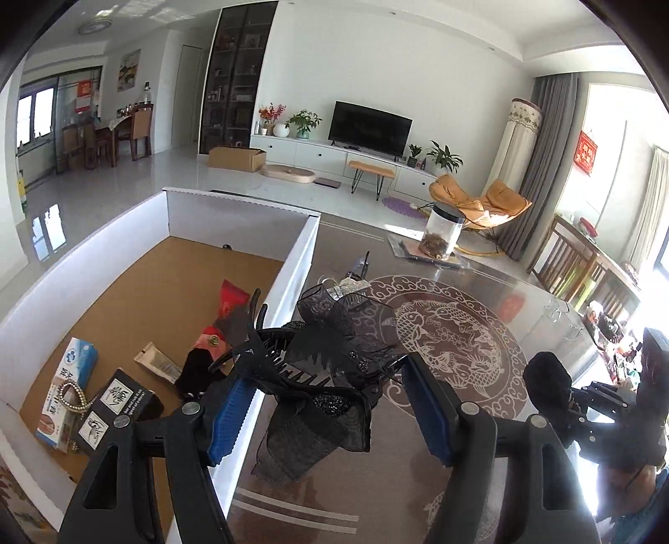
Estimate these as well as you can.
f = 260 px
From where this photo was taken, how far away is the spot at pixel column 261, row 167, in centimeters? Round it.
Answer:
Looks like 263cm.
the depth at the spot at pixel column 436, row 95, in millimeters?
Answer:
The spot at pixel column 436, row 95 sits about 1996mm away.
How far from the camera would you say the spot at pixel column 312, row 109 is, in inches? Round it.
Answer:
Estimated at 94in.
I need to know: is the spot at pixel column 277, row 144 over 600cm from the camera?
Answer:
nope
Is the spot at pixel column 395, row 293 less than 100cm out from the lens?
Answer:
yep
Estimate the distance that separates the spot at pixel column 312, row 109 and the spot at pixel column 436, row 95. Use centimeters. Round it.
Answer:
That's roughly 140cm.
